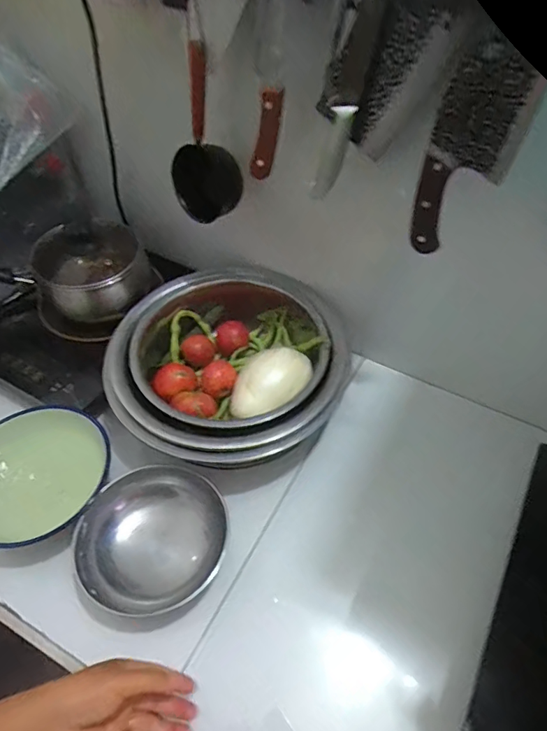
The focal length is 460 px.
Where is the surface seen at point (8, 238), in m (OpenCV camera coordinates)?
(-0.465, -0.220, 0.846)

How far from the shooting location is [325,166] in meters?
0.53

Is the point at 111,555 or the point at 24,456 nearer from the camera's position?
the point at 111,555

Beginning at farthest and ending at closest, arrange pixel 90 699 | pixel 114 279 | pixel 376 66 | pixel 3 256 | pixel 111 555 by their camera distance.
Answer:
pixel 3 256 > pixel 114 279 > pixel 111 555 > pixel 376 66 > pixel 90 699

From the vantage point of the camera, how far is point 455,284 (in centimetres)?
71.8

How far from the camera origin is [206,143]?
23.78 inches

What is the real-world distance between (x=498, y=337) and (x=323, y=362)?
31.1 cm

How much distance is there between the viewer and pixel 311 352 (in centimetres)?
71.5

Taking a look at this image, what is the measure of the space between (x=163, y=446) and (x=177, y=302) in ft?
0.93

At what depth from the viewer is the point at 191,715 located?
0.45 m

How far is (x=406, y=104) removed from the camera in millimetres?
479

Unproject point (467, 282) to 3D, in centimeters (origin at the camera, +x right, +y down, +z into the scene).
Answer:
(30.0, -12.8, 71.5)

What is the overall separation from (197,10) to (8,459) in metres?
0.60

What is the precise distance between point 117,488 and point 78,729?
0.923ft

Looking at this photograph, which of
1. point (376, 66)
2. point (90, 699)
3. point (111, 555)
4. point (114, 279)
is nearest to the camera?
point (90, 699)

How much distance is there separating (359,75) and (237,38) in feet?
0.45

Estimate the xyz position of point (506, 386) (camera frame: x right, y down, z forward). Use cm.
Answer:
(40.2, 3.7, 78.3)

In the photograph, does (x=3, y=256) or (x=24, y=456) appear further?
(x=3, y=256)

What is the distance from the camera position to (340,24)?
44.0 cm

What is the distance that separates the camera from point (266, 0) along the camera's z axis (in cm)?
45.6

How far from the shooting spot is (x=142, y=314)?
2.492 ft

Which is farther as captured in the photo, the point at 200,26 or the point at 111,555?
the point at 111,555

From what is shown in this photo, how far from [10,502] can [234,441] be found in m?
0.35
